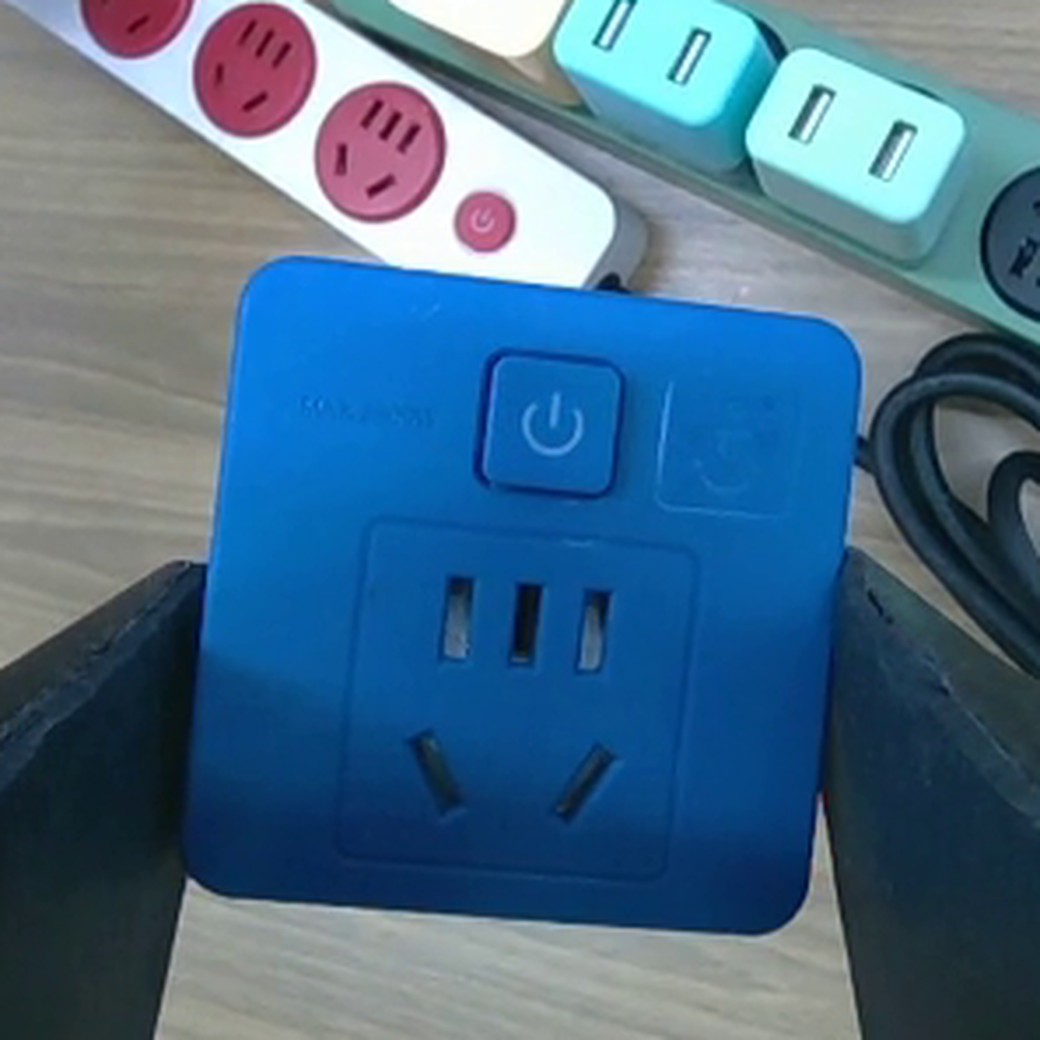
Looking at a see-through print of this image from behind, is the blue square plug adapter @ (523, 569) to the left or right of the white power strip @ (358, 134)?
Left
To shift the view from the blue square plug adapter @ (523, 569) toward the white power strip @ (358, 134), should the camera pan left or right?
Left
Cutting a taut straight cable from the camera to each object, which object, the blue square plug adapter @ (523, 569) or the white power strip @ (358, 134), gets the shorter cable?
The blue square plug adapter
